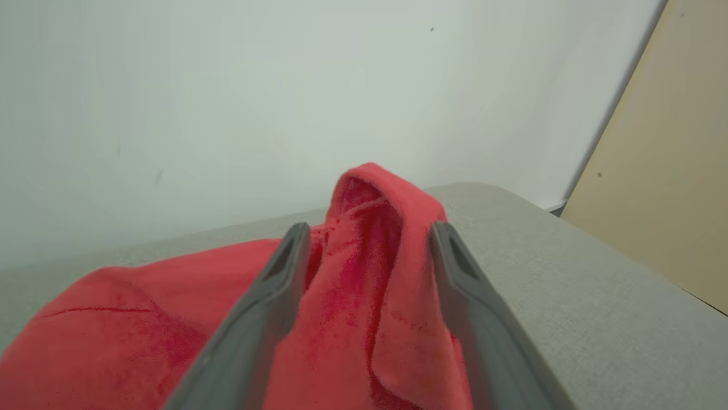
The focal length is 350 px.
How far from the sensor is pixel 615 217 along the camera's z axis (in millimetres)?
1088

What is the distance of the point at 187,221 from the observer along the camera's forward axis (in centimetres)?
45.2

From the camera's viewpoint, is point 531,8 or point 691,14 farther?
point 691,14

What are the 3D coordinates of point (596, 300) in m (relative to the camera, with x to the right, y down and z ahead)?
(0.241, 0.099, 0.341)

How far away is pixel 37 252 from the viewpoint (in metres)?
0.360

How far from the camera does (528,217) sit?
1.628 feet

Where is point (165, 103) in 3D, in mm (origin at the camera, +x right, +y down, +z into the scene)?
(-219, -112, 381)

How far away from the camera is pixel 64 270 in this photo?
0.803ft

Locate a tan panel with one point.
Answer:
(726, 166)

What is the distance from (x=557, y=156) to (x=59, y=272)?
1.131 metres

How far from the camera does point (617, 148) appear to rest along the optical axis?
1020 millimetres

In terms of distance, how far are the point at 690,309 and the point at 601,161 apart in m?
0.839

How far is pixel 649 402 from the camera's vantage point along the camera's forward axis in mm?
238

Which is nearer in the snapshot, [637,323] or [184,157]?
[637,323]

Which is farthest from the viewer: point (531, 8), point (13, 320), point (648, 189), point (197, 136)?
point (648, 189)

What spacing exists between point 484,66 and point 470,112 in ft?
0.281

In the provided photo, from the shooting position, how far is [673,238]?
93.0 cm

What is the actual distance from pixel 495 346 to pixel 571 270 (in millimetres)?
383
